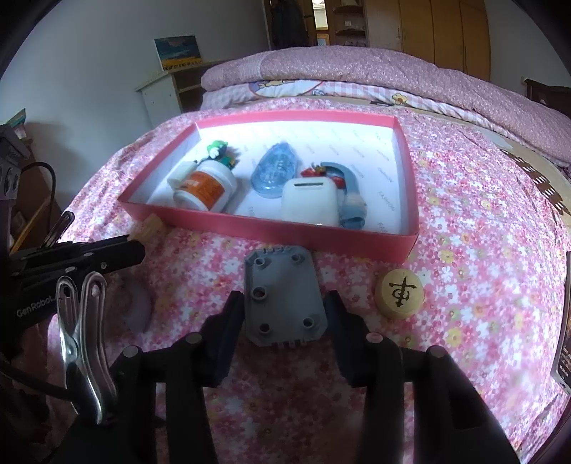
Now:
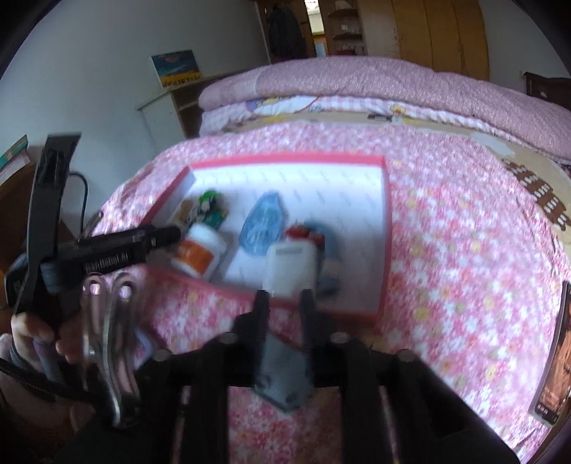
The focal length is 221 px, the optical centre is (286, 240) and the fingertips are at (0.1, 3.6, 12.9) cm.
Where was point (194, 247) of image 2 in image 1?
[203, 178]
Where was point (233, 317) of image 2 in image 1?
[241, 258]
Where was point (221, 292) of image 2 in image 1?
[229, 229]
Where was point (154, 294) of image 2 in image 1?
[150, 241]
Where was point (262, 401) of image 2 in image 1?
[275, 355]
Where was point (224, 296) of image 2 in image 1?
[232, 237]
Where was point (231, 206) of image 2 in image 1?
[240, 157]
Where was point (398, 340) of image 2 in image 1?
[429, 279]
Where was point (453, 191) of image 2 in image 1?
[460, 158]
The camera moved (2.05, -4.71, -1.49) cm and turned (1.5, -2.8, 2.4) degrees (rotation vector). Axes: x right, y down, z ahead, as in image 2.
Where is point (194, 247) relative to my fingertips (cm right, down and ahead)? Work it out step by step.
Same point in image 1: (203, 178)
Lens distortion: too large to triangulate
Depth ≈ 17.7 cm
Right of the camera ≈ -7.9 cm
Down from the camera ≈ 0.6 cm
From the fingertips = (right, down, depth) − fingertips = (-7.9, 0.6, 17.7) − (0.1, 3.6, 12.9) = (-8.0, -3.0, 4.8) cm
Between the fingers? no
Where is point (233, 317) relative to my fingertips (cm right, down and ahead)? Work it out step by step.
Same point in image 1: (241, 258)
Lens distortion: too large to triangulate
Depth ≈ 17.3 cm
Right of the camera ≈ -4.4 cm
Down from the camera ≈ 6.5 cm
From the fingertips = (right, down, depth) − fingertips = (-4.4, 6.5, 17.3) − (0.1, 3.6, 12.9) = (-4.5, 2.9, 4.4) cm
Between the fingers? no
